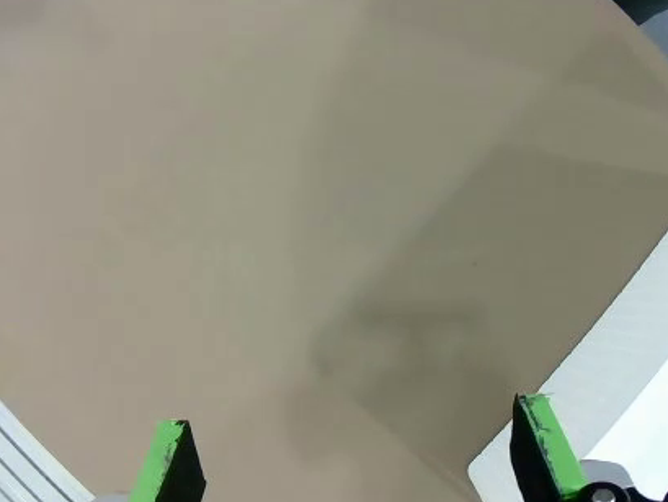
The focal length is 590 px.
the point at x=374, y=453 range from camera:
16.6 in
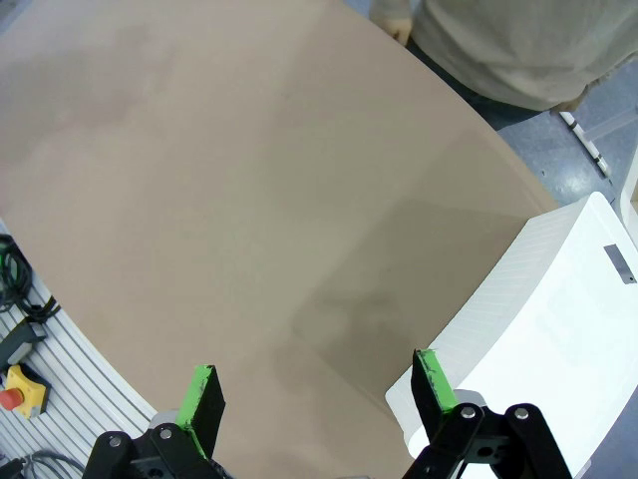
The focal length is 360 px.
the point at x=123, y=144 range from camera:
16.6 in
